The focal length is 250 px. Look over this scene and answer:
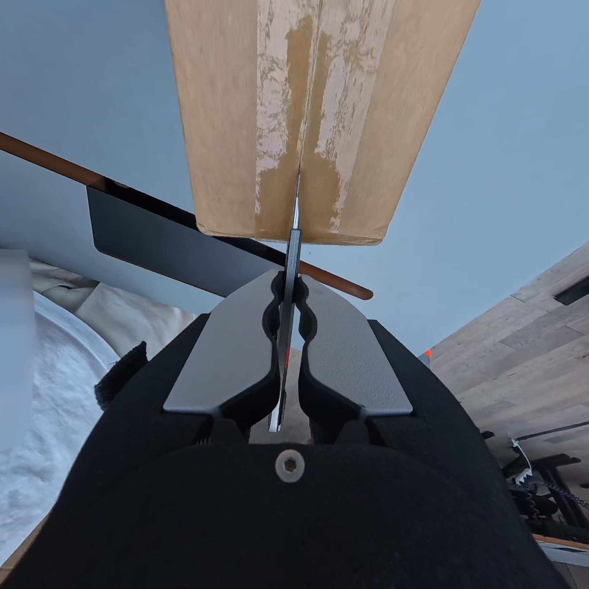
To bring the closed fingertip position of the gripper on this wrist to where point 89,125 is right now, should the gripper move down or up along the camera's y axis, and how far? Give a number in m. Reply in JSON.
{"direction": "up", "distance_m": 0.153}

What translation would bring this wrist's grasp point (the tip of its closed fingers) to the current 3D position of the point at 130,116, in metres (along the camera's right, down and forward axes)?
(-0.151, -0.156, 0.087)

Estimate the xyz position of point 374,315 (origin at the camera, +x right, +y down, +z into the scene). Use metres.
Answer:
(0.122, 0.032, 0.375)

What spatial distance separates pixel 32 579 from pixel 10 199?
0.429m

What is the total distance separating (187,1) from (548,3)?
242mm

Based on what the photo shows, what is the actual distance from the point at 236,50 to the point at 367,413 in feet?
0.423

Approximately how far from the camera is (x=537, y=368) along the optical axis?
1635 millimetres

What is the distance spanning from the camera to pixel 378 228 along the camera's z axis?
13.4cm

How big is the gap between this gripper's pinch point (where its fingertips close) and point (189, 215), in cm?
21.5

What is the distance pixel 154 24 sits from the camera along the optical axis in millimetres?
188

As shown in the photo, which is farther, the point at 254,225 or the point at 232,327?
the point at 254,225

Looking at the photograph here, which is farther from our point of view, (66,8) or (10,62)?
(10,62)

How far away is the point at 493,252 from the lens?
0.290 metres

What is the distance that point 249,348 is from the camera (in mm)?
79

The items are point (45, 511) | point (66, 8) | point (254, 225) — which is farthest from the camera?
point (45, 511)

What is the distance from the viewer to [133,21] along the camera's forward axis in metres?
0.188

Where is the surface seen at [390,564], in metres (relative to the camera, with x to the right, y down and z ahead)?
(0.015, 0.041, 0.038)

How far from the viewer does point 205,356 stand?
0.076 m

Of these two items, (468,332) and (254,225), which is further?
(468,332)

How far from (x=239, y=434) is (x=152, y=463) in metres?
0.017

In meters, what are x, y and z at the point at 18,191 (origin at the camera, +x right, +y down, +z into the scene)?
(-0.323, -0.121, 0.290)

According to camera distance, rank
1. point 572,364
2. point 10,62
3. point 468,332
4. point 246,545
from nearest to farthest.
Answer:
point 246,545 < point 10,62 < point 468,332 < point 572,364

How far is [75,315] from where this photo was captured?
0.328 m

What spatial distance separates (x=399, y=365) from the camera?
76 mm

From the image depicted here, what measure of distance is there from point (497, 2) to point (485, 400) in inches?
98.02

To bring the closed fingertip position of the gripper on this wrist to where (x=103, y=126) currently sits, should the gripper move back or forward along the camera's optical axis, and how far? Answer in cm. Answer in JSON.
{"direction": "forward", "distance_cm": 9.4}

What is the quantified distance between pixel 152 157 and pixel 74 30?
9.3cm
